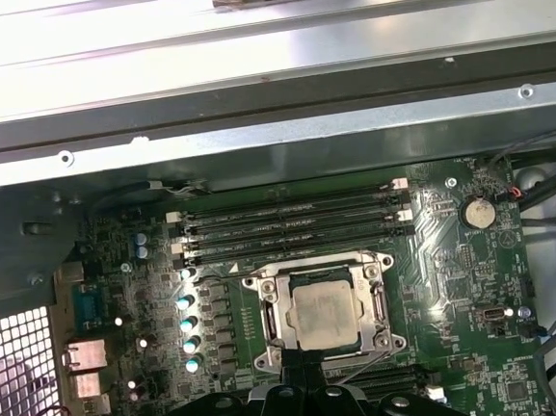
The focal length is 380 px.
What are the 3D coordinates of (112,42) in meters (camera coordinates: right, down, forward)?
(-0.127, -0.126, 0.294)

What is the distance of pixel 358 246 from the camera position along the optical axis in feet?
0.85

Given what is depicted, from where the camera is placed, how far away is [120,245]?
0.853ft

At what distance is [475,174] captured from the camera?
10.27 inches

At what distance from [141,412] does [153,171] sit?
0.17 m

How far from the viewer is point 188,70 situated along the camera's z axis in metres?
0.29

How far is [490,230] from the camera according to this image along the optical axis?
0.26 metres

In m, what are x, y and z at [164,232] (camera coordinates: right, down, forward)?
(-0.077, 0.017, 0.260)

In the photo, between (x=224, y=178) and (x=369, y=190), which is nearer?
(x=224, y=178)

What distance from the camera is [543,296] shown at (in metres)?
0.27

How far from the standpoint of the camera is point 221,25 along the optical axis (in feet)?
0.97

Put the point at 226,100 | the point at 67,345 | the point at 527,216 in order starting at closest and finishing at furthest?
1. the point at 226,100
2. the point at 67,345
3. the point at 527,216

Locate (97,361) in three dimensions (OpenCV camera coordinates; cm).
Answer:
(-10.9, 9.3, 22.7)

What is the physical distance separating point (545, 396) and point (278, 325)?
0.616 ft

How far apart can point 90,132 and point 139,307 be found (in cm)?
17.5

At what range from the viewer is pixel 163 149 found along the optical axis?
11.4 centimetres

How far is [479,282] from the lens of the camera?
256mm

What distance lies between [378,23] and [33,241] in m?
0.27

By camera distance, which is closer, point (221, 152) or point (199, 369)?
point (221, 152)

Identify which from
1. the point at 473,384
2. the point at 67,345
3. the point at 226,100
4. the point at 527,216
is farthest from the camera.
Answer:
the point at 527,216

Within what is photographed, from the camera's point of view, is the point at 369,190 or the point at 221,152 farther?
the point at 369,190

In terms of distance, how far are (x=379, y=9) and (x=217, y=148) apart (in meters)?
0.25

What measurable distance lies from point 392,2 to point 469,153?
0.13 meters
